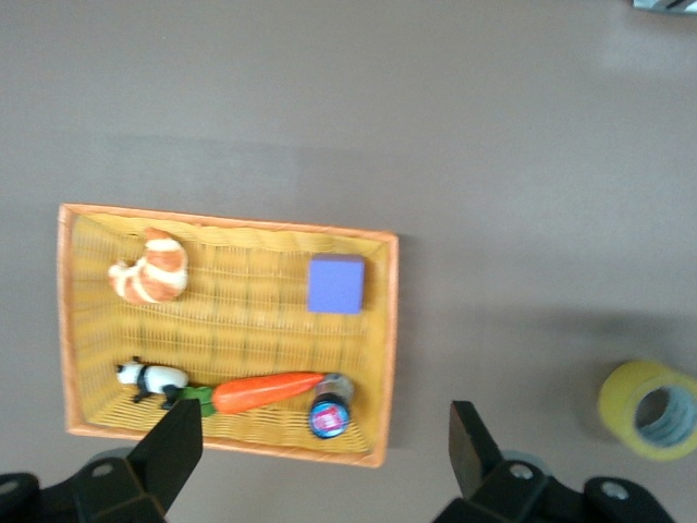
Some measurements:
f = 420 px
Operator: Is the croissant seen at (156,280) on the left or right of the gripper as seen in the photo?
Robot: Left
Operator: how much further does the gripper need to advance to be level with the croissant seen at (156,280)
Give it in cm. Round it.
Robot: 34 cm
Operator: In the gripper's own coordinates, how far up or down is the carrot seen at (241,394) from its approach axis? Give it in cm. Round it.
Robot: Down: 13 cm
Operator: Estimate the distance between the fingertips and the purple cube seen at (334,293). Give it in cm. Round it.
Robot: 31 cm
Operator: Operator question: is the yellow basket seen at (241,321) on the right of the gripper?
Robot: No
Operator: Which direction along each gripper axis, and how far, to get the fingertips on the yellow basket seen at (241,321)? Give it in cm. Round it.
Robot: Left: 14 cm, down: 4 cm, forward: 39 cm
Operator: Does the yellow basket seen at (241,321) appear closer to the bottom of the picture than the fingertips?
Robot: No
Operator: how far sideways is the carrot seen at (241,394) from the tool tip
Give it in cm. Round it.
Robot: Left: 13 cm
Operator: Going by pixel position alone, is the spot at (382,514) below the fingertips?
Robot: Yes
